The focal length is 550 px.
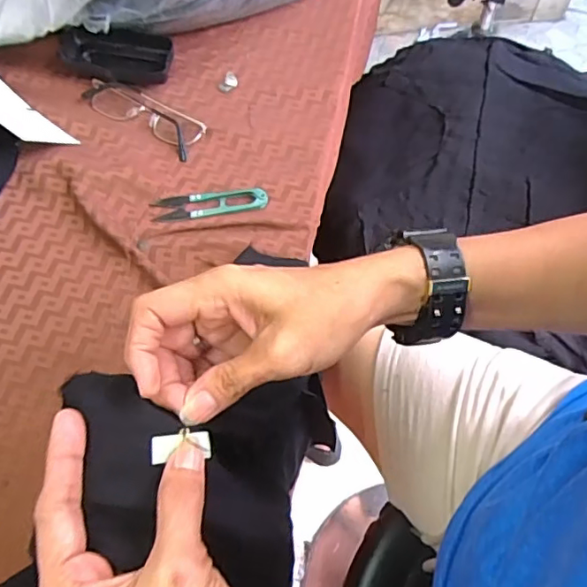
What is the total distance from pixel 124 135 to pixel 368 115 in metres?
0.318

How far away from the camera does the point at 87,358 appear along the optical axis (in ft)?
1.399

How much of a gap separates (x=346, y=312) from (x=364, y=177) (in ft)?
1.335

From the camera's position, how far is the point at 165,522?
0.775ft

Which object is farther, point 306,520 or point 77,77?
point 306,520

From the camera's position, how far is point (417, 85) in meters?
0.684

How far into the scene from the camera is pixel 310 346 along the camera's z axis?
27.1cm

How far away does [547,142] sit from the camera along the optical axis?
0.636 meters

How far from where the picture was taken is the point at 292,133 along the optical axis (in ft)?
1.726

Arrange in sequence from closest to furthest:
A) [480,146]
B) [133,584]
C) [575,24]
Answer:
[133,584]
[480,146]
[575,24]

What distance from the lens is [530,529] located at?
32.8 cm

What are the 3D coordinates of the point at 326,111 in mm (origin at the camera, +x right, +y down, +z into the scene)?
(33, -180, 540)

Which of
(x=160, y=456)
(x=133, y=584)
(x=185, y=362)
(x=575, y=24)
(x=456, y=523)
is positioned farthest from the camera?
(x=575, y=24)

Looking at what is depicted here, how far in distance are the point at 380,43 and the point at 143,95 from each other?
1.118 m

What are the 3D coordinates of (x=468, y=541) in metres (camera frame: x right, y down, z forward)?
(0.132, 0.186, 0.409)

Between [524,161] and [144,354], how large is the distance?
0.526m

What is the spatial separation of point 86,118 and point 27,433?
30.2cm

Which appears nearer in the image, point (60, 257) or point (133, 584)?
point (133, 584)

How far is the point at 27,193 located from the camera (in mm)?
492

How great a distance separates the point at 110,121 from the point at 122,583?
0.432 m

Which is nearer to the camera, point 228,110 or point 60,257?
point 60,257

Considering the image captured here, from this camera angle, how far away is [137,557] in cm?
24.6

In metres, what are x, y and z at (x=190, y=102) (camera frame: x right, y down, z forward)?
(-0.103, -0.190, 0.543)
